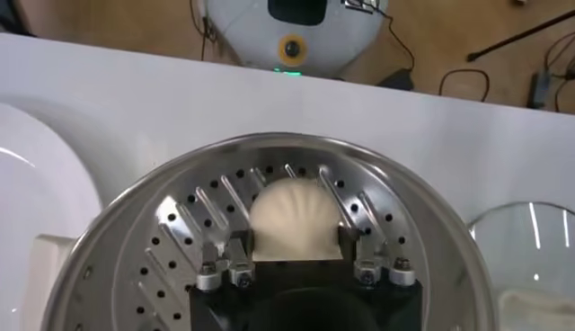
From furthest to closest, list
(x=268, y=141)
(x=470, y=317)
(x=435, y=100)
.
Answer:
(x=435, y=100)
(x=470, y=317)
(x=268, y=141)

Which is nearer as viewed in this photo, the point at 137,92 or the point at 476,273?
the point at 476,273

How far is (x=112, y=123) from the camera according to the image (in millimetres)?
377

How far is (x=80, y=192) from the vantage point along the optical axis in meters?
0.36

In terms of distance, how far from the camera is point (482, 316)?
20.9cm

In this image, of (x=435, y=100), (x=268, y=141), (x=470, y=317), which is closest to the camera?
(x=268, y=141)

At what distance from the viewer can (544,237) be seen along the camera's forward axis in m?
0.45

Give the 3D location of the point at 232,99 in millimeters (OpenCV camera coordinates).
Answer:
(-75, -94, 390)

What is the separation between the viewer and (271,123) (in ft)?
1.31

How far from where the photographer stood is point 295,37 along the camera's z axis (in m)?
0.88

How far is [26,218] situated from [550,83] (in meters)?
1.73

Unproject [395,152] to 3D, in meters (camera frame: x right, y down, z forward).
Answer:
(0.151, -0.026, 0.418)

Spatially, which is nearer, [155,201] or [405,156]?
[155,201]

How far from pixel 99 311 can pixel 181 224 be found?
8.9 cm

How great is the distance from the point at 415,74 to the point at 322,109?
0.95 metres

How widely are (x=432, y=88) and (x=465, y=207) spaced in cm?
91.1

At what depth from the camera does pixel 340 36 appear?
2.943 ft

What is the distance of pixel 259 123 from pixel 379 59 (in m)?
0.94

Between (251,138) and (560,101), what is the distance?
161.2 centimetres

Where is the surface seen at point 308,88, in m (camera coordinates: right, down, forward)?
(0.026, -0.110, 0.398)

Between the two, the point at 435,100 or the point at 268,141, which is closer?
the point at 268,141

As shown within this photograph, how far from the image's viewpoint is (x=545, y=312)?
391 mm

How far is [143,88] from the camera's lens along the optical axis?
377 mm
